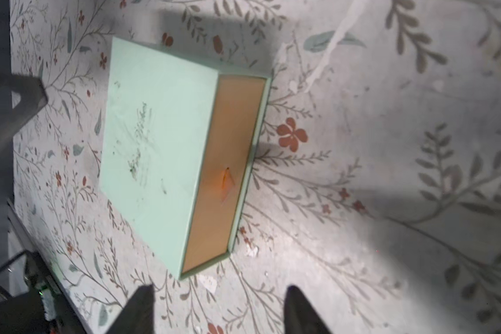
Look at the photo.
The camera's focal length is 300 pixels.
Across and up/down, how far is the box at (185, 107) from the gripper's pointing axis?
16 mm to the left; 42 mm up
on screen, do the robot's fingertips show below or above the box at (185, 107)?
below
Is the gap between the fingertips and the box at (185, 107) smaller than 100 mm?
yes
